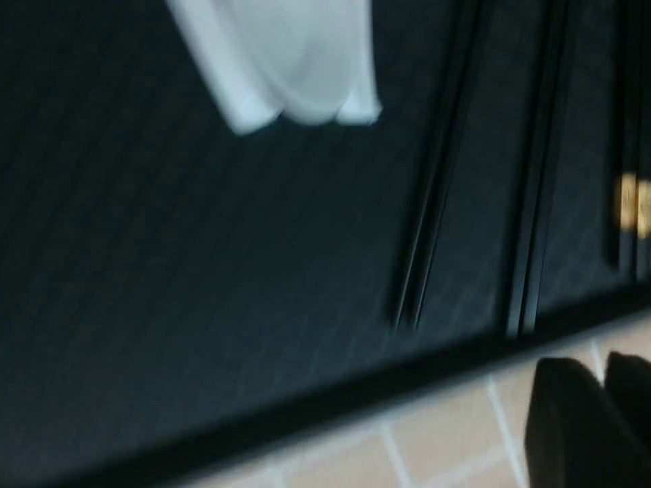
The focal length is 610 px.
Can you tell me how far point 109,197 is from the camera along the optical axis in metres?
0.23

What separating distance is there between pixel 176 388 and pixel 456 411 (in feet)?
0.39

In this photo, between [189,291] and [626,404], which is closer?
[626,404]

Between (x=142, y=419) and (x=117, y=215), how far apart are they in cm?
8.3

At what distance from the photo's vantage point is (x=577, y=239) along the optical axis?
0.25 meters

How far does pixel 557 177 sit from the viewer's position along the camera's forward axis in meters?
0.25

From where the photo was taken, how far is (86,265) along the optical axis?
23.4 cm

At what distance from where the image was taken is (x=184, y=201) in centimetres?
23.4

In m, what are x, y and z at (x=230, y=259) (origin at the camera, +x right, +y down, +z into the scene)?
(-0.037, 0.006, 0.240)

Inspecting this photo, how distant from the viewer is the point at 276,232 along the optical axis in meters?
0.24

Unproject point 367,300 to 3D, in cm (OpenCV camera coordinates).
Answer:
(1.7, 2.3, 25.0)

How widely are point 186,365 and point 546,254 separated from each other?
155mm

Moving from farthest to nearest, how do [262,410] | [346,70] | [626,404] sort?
[262,410]
[346,70]
[626,404]

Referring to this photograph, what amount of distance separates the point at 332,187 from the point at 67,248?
0.10m

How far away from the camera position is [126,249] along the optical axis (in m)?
0.23

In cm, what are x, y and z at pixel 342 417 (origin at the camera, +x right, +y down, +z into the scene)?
(0.7, 7.2, 25.4)

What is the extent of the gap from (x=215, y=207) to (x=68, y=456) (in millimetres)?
116

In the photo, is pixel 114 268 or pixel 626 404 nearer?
pixel 626 404

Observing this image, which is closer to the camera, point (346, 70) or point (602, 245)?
point (346, 70)

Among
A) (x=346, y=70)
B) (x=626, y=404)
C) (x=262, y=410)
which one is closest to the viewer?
(x=626, y=404)

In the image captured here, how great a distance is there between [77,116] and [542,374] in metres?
0.18

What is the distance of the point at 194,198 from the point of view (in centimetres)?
23.4

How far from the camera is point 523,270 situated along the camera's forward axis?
9.99 inches
